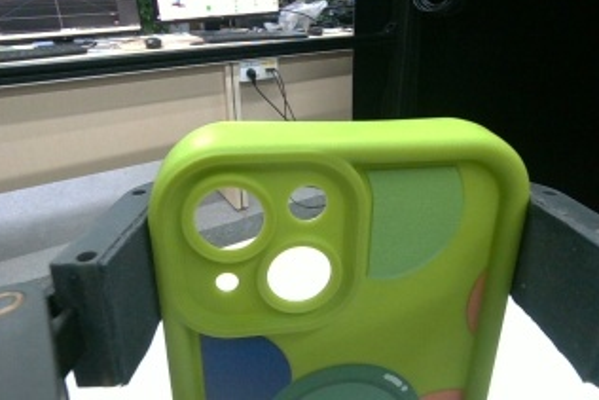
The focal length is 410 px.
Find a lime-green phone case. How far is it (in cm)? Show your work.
Pixel: (387, 336)
Edge pixels: (156, 259), (514, 259)
Apparent span = 514 - 156 = 358 px
Real span ~ 7.2 cm
Depth = focal length * real span / apparent span = 410 * 7.2 / 358 = 8.2 cm
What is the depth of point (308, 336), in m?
0.085
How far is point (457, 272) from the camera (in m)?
0.085
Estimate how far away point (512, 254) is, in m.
0.085
